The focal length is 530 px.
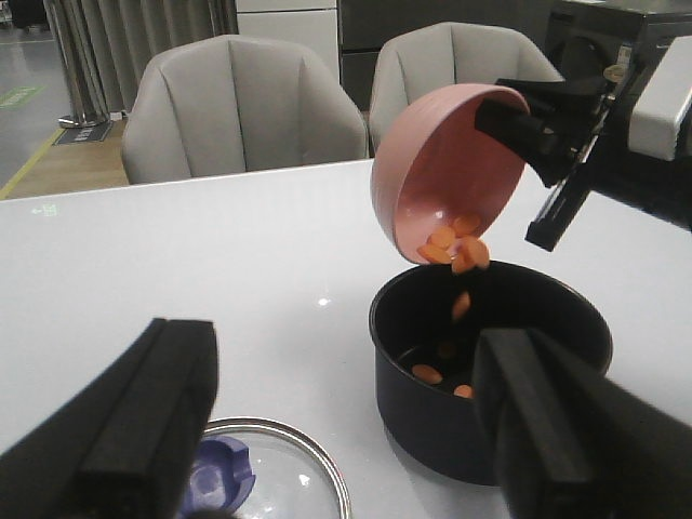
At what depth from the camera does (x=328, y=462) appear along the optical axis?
38.5cm

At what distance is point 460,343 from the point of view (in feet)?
1.610

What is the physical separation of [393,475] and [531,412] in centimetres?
32.8

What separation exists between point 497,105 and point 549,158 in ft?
0.174

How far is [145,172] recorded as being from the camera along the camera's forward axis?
3.303ft

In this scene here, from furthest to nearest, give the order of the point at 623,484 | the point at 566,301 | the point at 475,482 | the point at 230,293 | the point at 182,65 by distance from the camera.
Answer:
the point at 182,65
the point at 230,293
the point at 566,301
the point at 475,482
the point at 623,484

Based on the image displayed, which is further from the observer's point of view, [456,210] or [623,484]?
[456,210]

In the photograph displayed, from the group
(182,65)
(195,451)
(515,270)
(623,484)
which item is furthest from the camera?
(182,65)

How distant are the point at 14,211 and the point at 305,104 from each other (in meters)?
0.576

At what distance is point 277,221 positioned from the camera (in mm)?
738

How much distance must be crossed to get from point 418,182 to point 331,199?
0.396 metres

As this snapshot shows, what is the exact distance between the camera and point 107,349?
0.514 metres

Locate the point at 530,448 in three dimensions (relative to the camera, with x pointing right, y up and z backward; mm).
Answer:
(28, -33, -82)

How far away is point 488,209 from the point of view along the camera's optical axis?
0.412m

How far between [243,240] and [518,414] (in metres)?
0.627

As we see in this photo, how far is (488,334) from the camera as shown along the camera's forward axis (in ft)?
0.342

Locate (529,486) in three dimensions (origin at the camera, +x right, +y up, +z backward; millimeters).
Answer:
(28, -39, -82)

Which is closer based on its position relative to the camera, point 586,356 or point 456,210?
point 586,356

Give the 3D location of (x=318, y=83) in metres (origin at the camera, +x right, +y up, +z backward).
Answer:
(-0.060, 0.318, -1.112)

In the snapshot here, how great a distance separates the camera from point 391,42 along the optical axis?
120.1 centimetres

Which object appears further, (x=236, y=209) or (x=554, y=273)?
(x=236, y=209)

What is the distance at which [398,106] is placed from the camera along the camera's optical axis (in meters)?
1.153

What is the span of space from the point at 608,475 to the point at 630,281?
57.1cm
